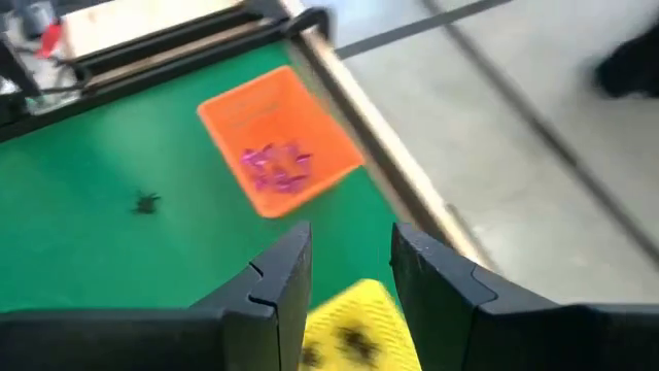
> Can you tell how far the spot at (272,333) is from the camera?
That's 5.6 centimetres.
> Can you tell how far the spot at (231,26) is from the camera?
That's 48.1 centimetres.
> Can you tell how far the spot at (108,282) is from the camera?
That's 33.6 centimetres.
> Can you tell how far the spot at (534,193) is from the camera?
That's 131.8 centimetres.
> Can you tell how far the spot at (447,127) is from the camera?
That's 143.0 centimetres.
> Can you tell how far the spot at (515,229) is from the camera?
That's 124.5 centimetres.
